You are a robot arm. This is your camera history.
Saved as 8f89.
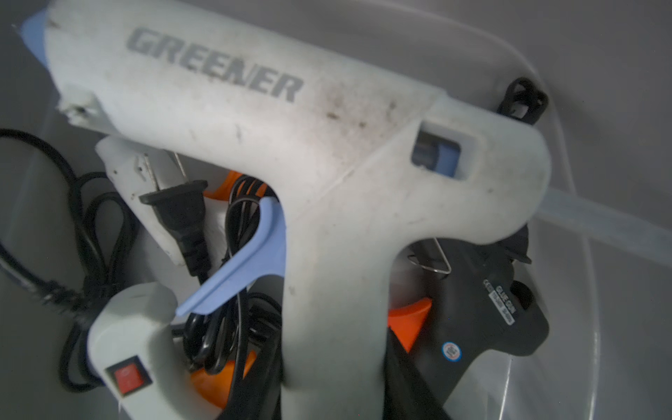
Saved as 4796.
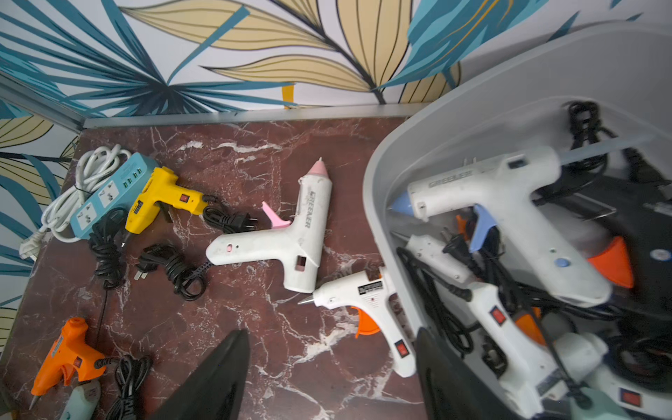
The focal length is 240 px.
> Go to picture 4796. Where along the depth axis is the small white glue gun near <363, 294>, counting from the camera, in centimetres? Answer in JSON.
{"value_cm": 28}
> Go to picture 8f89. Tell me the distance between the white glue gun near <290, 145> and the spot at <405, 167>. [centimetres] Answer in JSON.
{"value_cm": 3}
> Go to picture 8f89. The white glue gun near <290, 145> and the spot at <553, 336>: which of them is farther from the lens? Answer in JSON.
{"value": "spot at <553, 336>"}
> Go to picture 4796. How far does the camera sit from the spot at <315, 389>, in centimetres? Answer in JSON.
{"value_cm": 29}
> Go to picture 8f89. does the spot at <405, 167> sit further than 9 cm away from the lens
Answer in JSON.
{"value": false}
